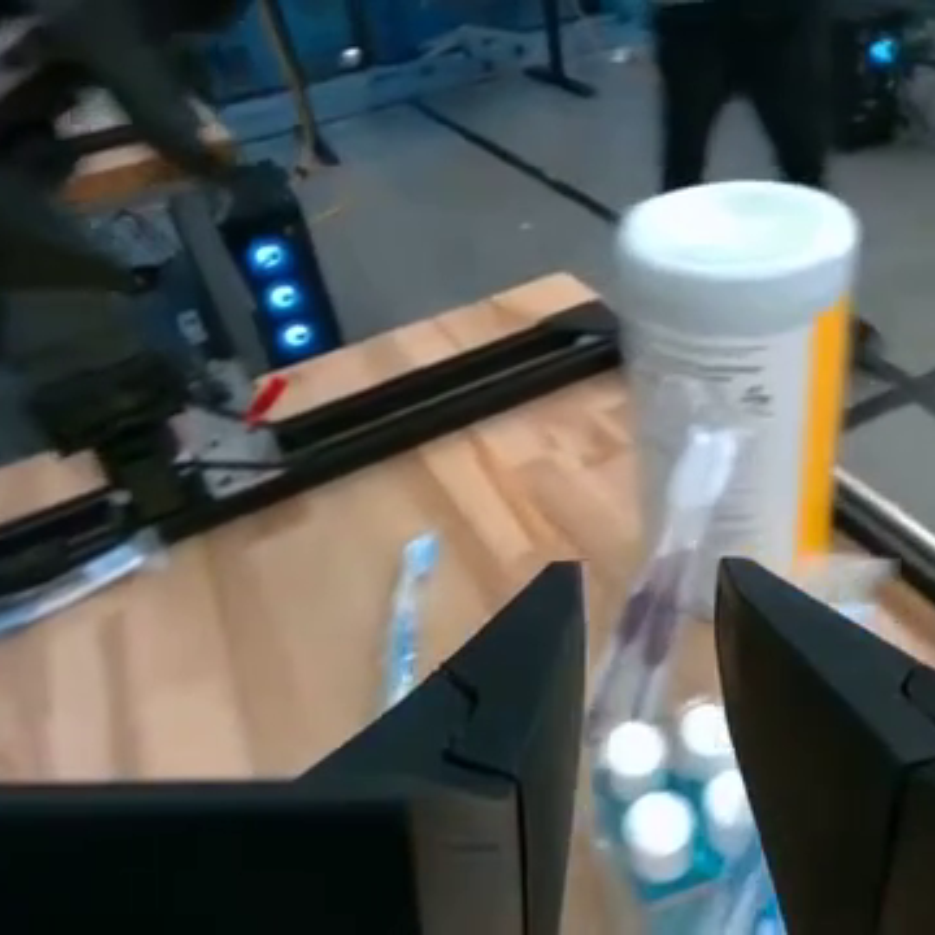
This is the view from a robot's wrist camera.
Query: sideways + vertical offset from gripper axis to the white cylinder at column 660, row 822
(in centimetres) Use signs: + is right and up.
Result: (1.5, -15.7)
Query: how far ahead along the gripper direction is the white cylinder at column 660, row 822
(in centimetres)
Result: 12.7
